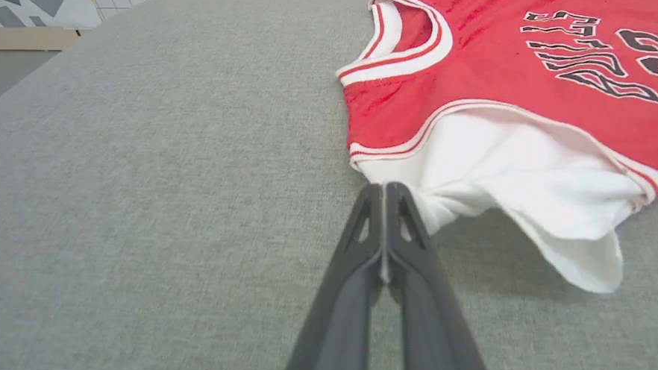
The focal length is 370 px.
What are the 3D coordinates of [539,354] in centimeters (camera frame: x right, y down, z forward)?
(8.3, 6.8, 13.8)

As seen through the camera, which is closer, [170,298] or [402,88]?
[170,298]

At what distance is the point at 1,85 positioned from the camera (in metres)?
1.084

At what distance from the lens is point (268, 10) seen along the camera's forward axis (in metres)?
0.373

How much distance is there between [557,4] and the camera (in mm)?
326

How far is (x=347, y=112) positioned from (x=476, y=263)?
127 millimetres

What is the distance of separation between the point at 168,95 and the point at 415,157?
19.0cm

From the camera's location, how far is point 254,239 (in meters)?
0.185

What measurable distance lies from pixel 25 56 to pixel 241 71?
1312mm

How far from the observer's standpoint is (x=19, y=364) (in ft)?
0.518

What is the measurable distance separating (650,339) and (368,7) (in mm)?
338

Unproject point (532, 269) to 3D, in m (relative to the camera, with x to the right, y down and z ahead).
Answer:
(0.092, 0.039, 0.158)

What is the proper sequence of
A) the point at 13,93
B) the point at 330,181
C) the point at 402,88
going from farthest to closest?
the point at 13,93, the point at 402,88, the point at 330,181

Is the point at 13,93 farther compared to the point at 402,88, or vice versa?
the point at 13,93

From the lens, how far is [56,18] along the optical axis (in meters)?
1.106

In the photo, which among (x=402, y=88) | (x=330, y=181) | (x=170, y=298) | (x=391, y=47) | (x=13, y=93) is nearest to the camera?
(x=170, y=298)

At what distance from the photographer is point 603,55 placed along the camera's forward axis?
9.90 inches

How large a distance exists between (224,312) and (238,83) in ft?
0.566

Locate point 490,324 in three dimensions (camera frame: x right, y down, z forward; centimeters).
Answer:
(6.7, 5.9, 14.8)

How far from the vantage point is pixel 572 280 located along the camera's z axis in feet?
0.439

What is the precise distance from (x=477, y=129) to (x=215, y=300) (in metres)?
0.151

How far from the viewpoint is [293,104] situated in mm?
250

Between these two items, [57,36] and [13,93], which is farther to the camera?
[57,36]
